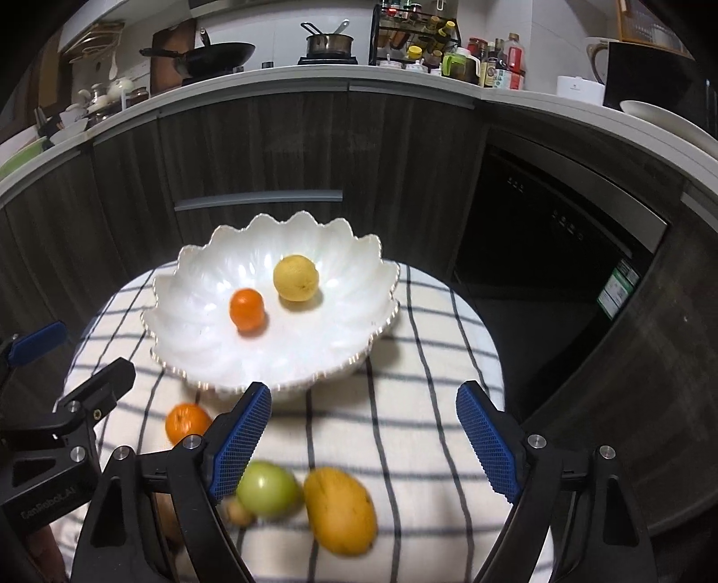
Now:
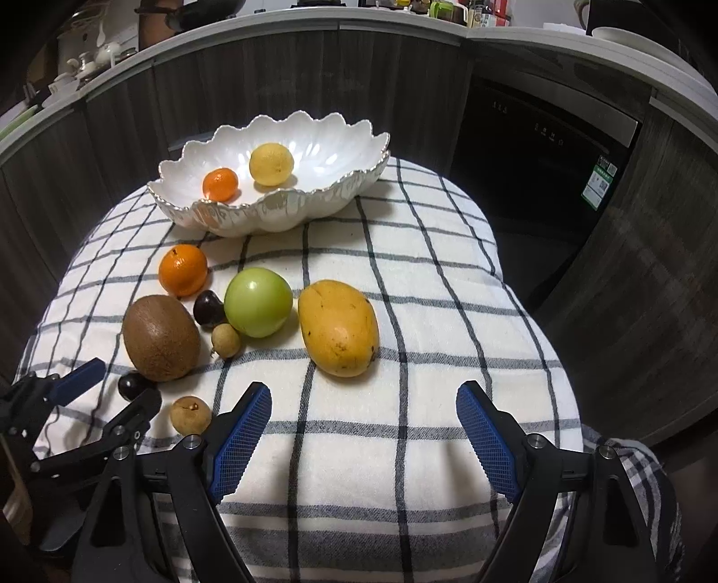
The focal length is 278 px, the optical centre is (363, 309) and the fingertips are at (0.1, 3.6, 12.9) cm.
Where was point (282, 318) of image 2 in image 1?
[290, 507]
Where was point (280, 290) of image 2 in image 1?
[286, 490]
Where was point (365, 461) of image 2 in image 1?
out of view
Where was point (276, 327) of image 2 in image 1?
[284, 512]
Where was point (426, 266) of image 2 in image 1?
[429, 432]
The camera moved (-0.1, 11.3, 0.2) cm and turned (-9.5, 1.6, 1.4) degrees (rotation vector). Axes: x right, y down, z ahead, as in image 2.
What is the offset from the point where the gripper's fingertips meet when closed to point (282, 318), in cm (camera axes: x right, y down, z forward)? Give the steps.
In image 1: (290, 507)
Lens distortion: too large to triangulate
Depth ~ 17.8 cm
Right of the camera = (x - centre x) * depth / focal length = (282 - 363) * 17.8 / 278 = -5.2 cm
Down from the camera = (y - centre y) * depth / focal length = (318 - 309) * 17.8 / 278 = 0.6 cm
From the fingertips = (right, down, depth) - fingertips = (-5.2, 0.6, 17.8) - (0.1, 3.6, 12.9) = (-5.3, -3.0, 4.9) cm
Between the fingers? no
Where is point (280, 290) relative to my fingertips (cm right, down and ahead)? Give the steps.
In image 1: (286, 490)
Lens distortion: too large to triangulate
Depth ~ 17.3 cm
Right of the camera ~ -5.4 cm
Down from the camera ~ -1.2 cm
From the fingertips = (right, down, depth) - fingertips = (-5.4, -1.2, 17.3) - (0.1, 3.6, 12.9) = (-5.5, -4.8, 4.4) cm
Between the fingers? no
